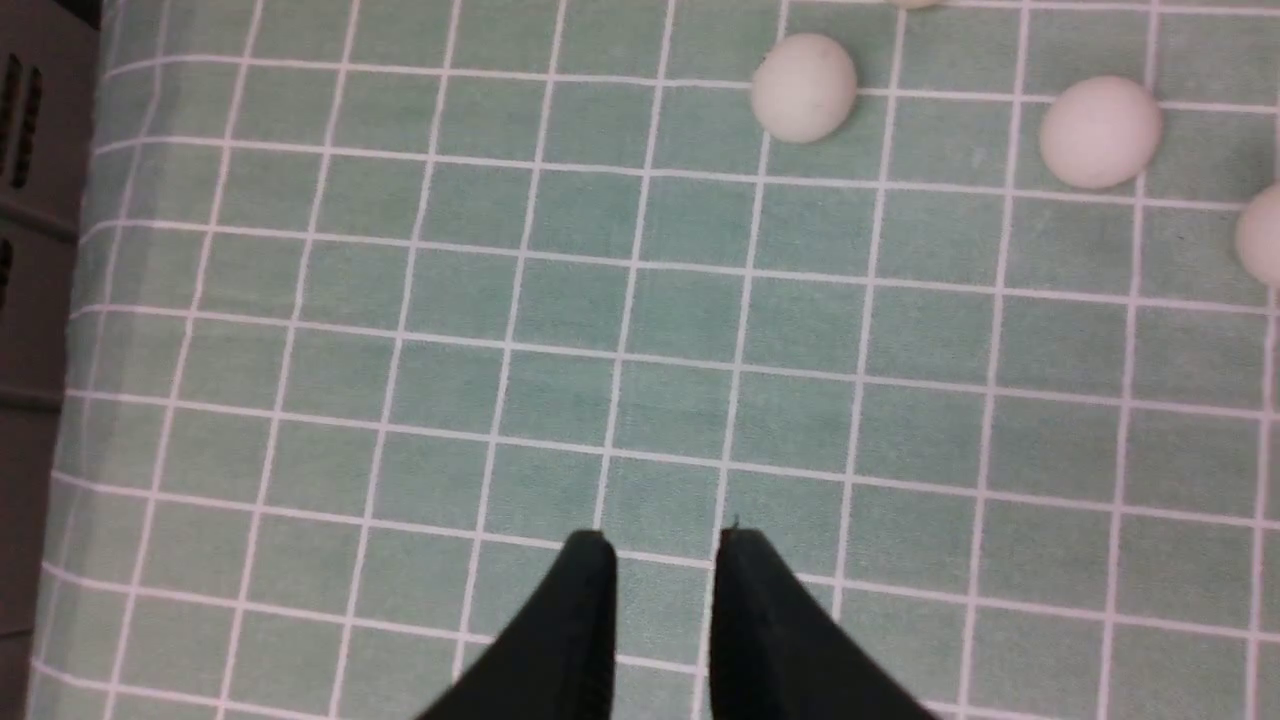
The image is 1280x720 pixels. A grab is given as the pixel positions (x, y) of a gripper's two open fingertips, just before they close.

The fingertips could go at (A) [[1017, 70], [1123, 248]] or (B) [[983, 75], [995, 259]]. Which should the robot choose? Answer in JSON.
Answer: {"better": "A", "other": "misses"}

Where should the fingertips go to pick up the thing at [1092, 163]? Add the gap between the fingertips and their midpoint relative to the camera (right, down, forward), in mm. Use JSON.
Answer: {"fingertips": [[1020, 102], [1156, 195]], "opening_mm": 61, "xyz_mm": [168, -85, 343]}

